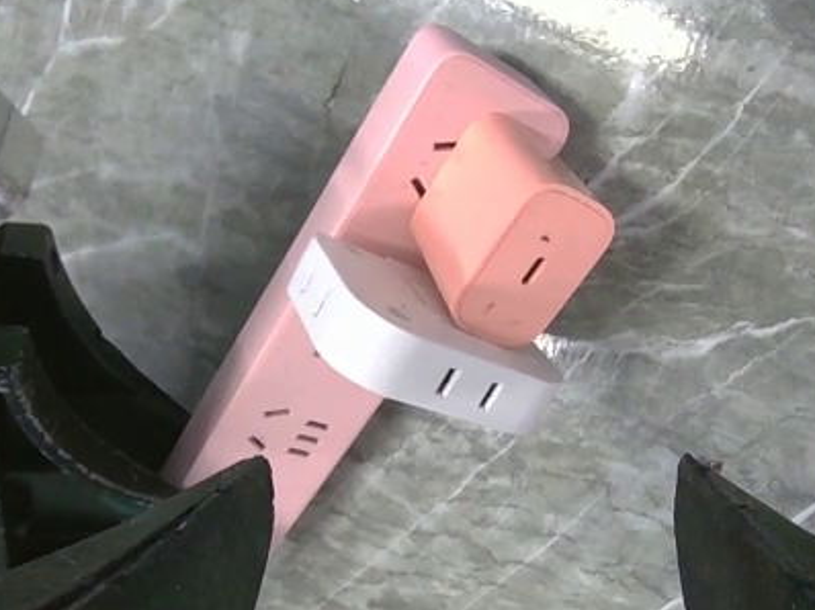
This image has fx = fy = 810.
The pink socket strip seen at (279, 404) gets reached by a sideways scan starting at the image centre if the scan goes which way, right or left?
A: left
B: right
A: left

Using clock directions with 12 straight ahead, is the pink socket strip seen at (279, 404) nearer 3 o'clock or 9 o'clock for someone behind the camera facing the same way?
A: 9 o'clock
B: 3 o'clock
A: 9 o'clock

